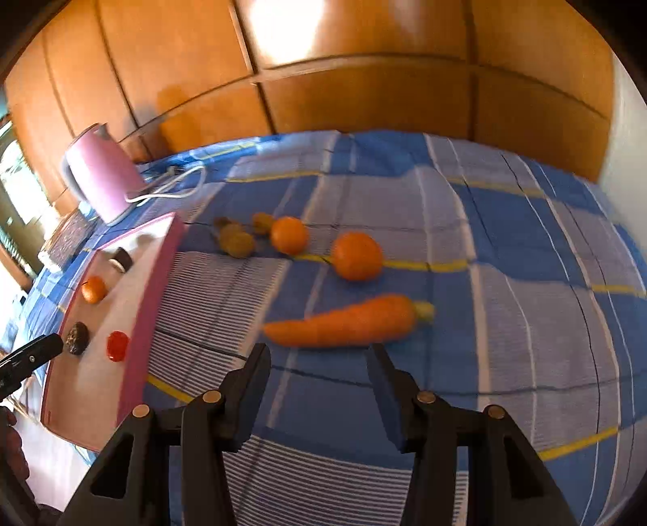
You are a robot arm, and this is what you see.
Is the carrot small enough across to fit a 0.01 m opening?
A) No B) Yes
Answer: A
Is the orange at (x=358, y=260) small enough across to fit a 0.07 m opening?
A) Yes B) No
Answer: A
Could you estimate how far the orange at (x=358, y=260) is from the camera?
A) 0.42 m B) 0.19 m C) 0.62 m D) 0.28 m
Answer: B
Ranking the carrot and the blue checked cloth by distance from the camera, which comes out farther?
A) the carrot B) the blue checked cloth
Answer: B
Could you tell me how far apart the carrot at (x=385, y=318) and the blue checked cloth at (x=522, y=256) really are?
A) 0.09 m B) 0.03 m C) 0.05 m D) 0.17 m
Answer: D
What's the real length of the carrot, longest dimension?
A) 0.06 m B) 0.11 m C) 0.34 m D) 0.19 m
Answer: B
